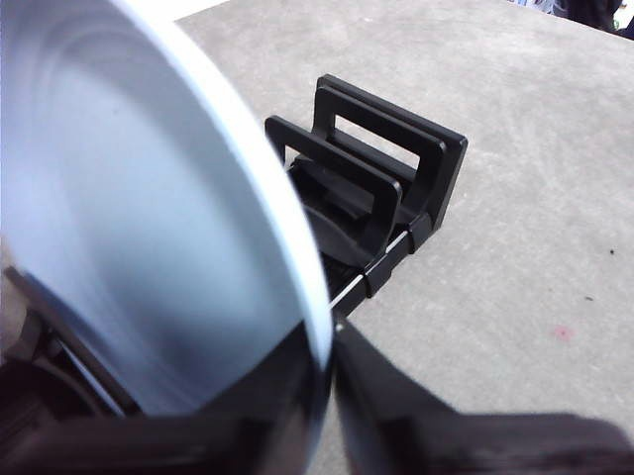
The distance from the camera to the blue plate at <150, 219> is 15.3 centimeters.
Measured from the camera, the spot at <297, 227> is 10.0 centimeters away.
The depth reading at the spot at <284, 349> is 10.5 centimeters.
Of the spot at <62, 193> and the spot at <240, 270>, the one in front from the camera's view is the spot at <240, 270>.
